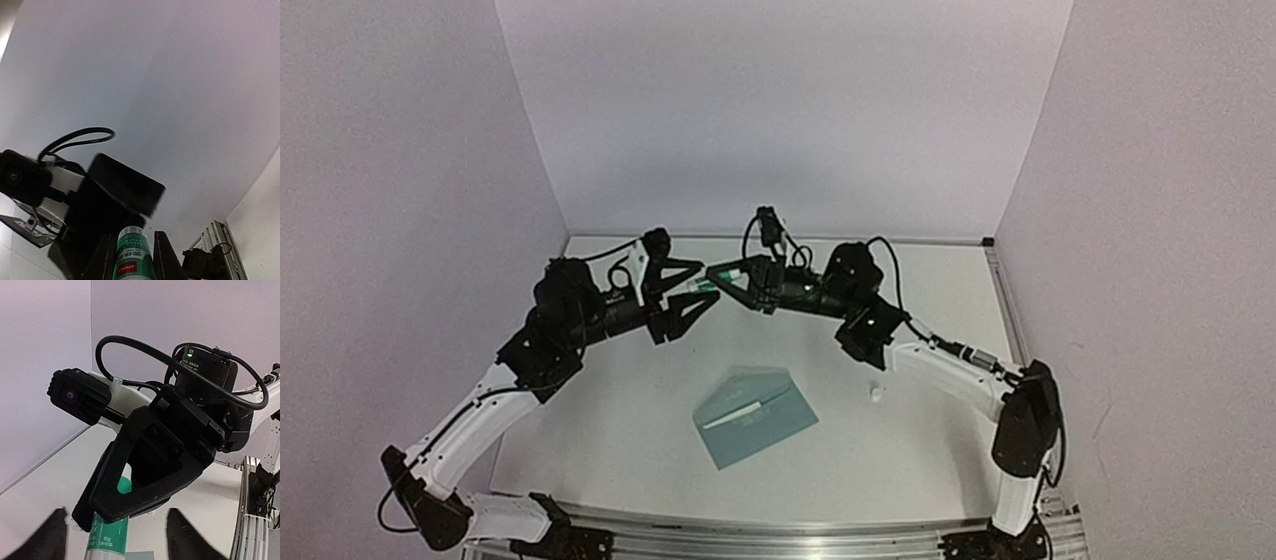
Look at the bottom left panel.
measured depth of the glue stick seen at (x=110, y=538): 8 centimeters
